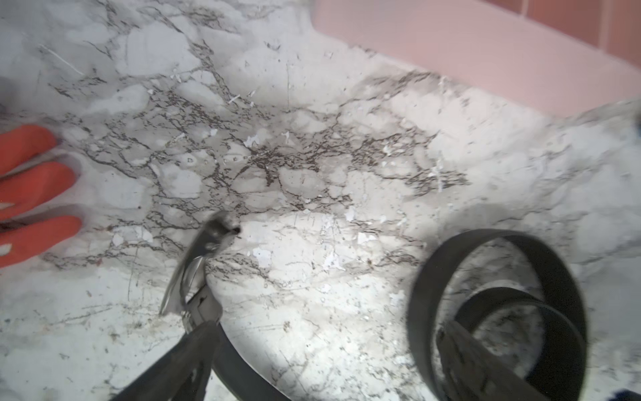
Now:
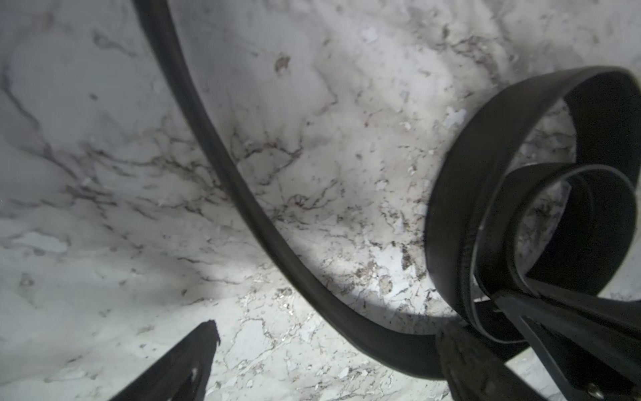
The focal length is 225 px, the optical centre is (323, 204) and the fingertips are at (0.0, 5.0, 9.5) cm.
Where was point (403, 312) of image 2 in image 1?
out of view
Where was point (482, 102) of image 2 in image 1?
[413, 279]
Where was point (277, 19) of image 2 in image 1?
[279, 309]
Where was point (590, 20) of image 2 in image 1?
[471, 194]
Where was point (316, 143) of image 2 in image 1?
[315, 353]
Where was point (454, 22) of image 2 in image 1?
[372, 255]
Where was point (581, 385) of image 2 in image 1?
out of view
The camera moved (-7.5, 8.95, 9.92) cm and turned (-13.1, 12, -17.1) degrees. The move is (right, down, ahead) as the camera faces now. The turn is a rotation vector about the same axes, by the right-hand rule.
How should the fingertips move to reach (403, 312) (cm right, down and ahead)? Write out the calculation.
Same point in image 1: out of view, so can't triangulate
Depth: about 16.4 cm
Right of the camera: about 5.9 cm
Down from the camera: about 7.4 cm
Offset = (right, down, depth) - fingertips = (5.9, 7.4, 16.4) - (0.0, 5.0, 9.5) = (5.9, 2.4, 6.9) cm
Between the fingers? no
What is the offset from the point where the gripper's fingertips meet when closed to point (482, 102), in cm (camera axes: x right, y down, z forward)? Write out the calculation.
Same point in image 1: (413, 279)
Lens distortion: small
With the camera's turn undone = (413, 279) rotated by (13.1, -12, 17.1) degrees = (343, 237)
Disparity in x = 343 - 482 = -139 px
Pixels from centre = 343 - 323 = 20 px
Depth = (focal length * move right - pixels from centre * move ahead) / disparity = (225 * (-7.5) - 20 * 9.92) / (-139) = (-1687.5 - 198.4) / (-139) = -1885.9 / (-139) = 13.6 cm
Right of the camera: about 9.6 cm
Down from the camera: about -5.8 cm
Offset = (right, down, depth) - fingertips = (9.6, -5.8, 13.6) - (0.0, 5.0, 9.5) = (9.6, -10.8, 4.1) cm
Between the fingers? no
